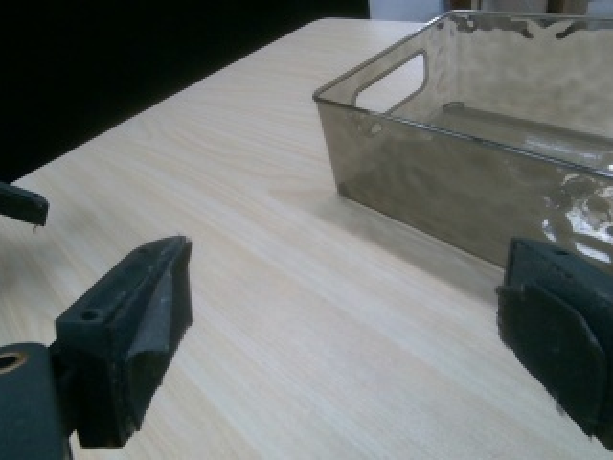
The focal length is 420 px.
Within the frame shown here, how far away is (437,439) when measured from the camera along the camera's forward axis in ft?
0.562

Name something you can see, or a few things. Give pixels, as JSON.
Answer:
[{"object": "clear smoky plastic bin", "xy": [437, 181]}]

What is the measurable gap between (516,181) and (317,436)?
0.467ft

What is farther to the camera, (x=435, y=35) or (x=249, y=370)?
(x=435, y=35)

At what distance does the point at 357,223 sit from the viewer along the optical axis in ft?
0.914

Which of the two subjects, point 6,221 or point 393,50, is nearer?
point 393,50

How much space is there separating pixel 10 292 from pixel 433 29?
37.3cm

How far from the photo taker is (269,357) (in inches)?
8.60

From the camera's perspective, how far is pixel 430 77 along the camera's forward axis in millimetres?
330

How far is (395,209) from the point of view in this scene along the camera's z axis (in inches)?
10.37

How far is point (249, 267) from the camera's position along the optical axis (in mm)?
271

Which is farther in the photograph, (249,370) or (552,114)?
(552,114)

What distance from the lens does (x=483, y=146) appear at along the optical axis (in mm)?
183

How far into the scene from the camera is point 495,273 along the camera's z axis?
22.5cm

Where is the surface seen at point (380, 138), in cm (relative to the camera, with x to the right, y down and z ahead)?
(4.1, -5.0, 23.0)

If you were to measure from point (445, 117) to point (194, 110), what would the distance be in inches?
11.24

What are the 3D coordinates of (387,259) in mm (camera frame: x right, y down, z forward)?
(49, 18, 249)

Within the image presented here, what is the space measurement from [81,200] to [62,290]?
120 mm
